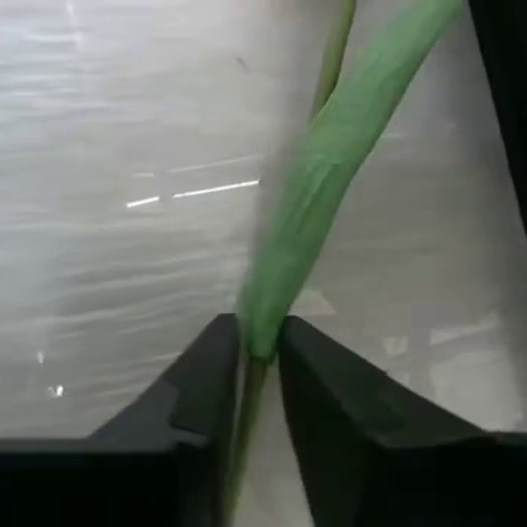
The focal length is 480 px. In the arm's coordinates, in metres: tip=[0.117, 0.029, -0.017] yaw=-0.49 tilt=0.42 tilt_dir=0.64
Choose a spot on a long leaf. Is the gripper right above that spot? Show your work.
Long leaf: at (259, 340)
Going straight down, the gripper lands at: (270, 341)
Error right in the image ≈ -0.004 m
Error up in the image ≈ 0.001 m
Image right, in the arm's axes = (cos(yaw), sin(yaw)) = (cos(-0.49), sin(-0.49)) = (0.882, -0.471)
Image up, in the arm's axes = (-sin(yaw), cos(yaw)) = (0.471, 0.882)
Move = error right × image right + error up × image up = -0.004 × (0.882, -0.471) + 0.001 × (0.471, 0.882) = (-0.003, 0.003) m
New position = tip + move = (0.117, 0.029) + (-0.003, 0.003) = (0.114, 0.032) m
Length of the move = √((-0.003)² + 0.003²) = 0.004 m
Lined up (within 0.02 m)? 0.004 < 0.02, so yes
